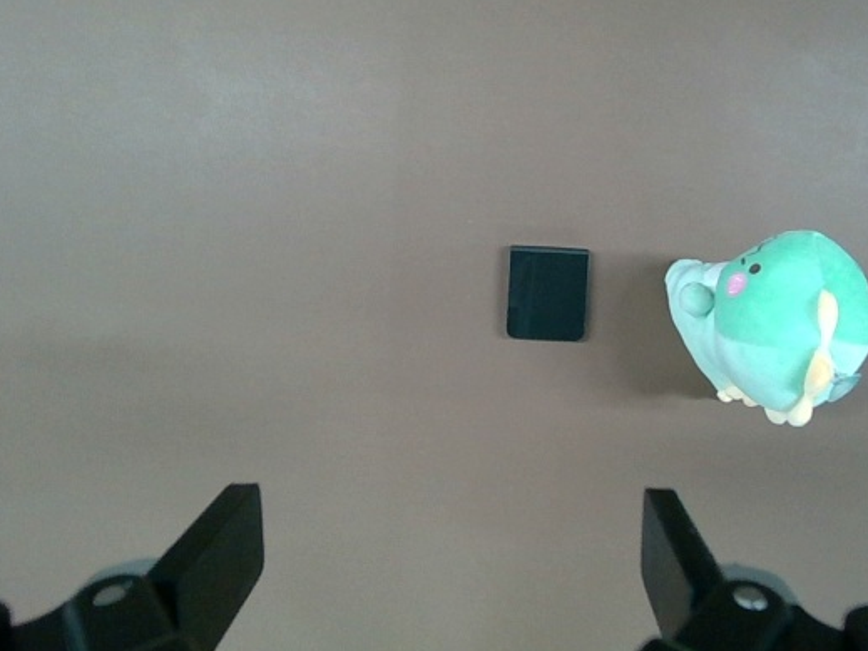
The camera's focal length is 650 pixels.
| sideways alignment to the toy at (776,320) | right by 19 cm |
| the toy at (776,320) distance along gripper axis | 26 cm |
